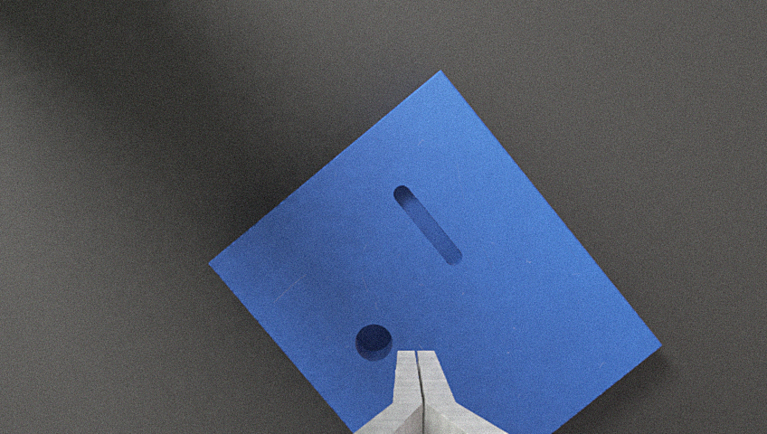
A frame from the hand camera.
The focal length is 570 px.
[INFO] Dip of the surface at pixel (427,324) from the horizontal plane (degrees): 0
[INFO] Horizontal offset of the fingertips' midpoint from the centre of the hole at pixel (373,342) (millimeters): 13
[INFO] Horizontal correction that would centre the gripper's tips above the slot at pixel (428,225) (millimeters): 36
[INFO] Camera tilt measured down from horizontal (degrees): 86
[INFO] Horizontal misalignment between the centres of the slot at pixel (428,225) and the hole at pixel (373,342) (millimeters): 46
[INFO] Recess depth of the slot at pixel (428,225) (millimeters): 6
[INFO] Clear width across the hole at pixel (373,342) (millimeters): 13
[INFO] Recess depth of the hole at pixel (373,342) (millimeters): 12
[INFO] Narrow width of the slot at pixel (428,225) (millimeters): 6
